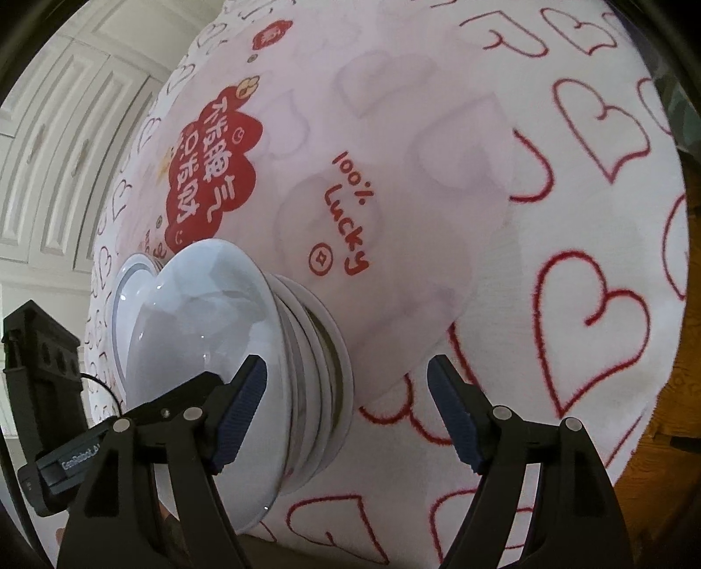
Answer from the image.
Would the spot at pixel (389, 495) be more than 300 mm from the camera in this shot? nope
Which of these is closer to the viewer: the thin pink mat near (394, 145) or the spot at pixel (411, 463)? the spot at pixel (411, 463)
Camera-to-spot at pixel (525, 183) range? 126 mm
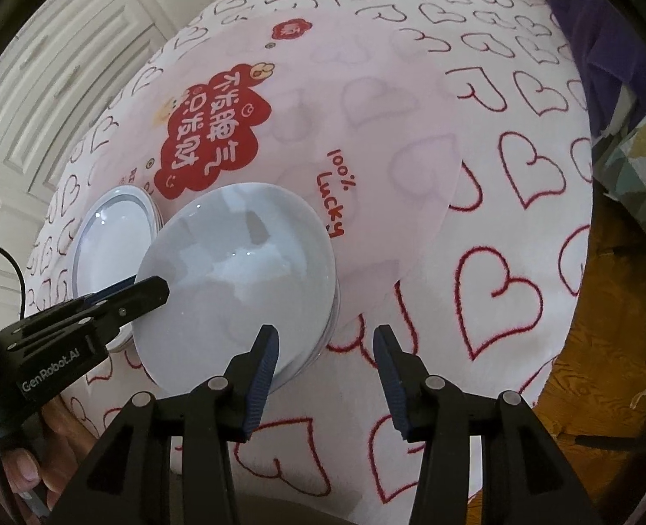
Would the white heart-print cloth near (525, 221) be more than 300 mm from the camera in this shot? nope
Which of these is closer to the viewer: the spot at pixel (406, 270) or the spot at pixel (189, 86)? the spot at pixel (406, 270)
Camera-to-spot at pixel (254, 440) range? 193 mm
